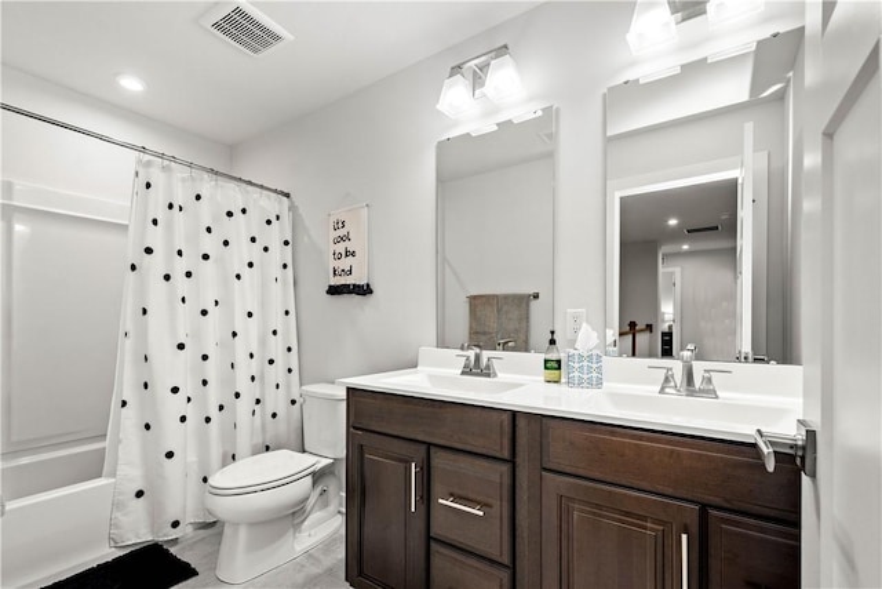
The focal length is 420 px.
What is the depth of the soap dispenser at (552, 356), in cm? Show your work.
Endpoints: (551, 329), (552, 383)
Physical span: about 21.1 cm
Span in the image = sqrt((552 - 551)^2 + (383 - 329)^2) = 54 px
Depth = focal length * physical span / span in the image = 420 * 21.1 / 54 = 164.1 cm
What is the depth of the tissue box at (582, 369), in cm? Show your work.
Endpoints: (584, 352), (584, 388)
Physical span: about 13.6 cm
Span in the image = 388 - 352 = 36 px
Depth = focal length * physical span / span in the image = 420 * 13.6 / 36 = 158.7 cm
